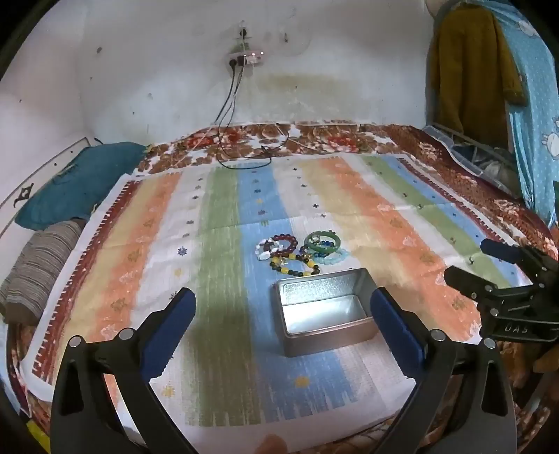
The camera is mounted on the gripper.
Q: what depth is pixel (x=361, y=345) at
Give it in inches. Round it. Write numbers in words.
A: Eleven inches
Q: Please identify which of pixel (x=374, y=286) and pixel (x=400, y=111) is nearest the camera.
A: Pixel (x=374, y=286)
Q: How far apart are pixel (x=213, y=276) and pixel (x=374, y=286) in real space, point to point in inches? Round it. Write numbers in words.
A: Eleven inches
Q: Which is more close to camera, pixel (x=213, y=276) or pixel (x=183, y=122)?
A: Pixel (x=213, y=276)
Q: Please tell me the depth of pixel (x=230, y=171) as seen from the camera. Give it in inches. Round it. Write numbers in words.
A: Twenty-nine inches
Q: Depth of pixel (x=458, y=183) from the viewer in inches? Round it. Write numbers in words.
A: Twenty-nine inches
